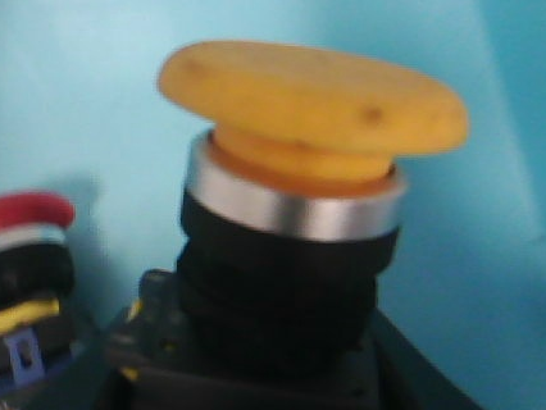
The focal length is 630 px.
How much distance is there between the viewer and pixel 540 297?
0.223 metres

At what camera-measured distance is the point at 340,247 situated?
0.079 metres

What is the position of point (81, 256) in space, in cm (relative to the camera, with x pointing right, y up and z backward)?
(-6.9, -1.9, -22.6)

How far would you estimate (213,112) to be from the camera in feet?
0.255

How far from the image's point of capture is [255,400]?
0.082m

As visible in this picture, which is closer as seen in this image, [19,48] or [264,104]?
[264,104]

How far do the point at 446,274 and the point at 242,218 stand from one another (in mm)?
165

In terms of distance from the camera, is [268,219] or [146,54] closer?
[268,219]

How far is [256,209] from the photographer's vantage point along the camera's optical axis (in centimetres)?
7.7

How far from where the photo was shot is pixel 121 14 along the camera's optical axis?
10.53 inches

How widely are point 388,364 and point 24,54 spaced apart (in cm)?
22.0

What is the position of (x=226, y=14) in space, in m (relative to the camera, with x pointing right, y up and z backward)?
(-0.020, 0.081, -0.269)

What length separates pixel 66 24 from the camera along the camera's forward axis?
10.41 inches

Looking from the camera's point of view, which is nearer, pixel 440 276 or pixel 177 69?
pixel 177 69

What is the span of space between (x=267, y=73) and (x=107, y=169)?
174mm

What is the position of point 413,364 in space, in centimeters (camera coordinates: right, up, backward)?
(2.0, -2.3, -9.3)

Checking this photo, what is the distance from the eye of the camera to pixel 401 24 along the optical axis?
26.8cm

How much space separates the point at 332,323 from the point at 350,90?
0.099 ft

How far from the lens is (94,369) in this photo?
8.7 centimetres

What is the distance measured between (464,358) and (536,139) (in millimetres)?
81

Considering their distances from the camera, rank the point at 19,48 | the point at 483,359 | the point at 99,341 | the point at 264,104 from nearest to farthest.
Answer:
the point at 264,104 → the point at 99,341 → the point at 483,359 → the point at 19,48

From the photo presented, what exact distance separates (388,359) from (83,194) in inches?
6.64

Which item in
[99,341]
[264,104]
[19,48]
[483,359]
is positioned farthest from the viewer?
[19,48]
